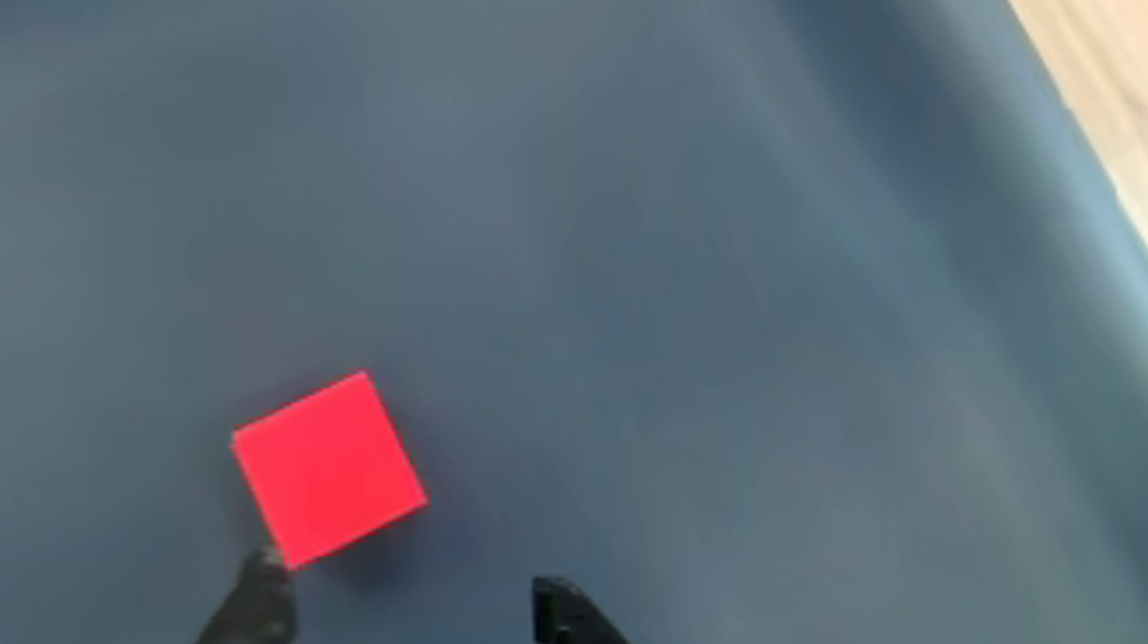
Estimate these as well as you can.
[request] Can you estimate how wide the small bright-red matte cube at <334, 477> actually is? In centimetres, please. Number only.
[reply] 2.9
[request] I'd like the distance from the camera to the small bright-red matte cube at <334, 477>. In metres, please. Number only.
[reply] 0.168
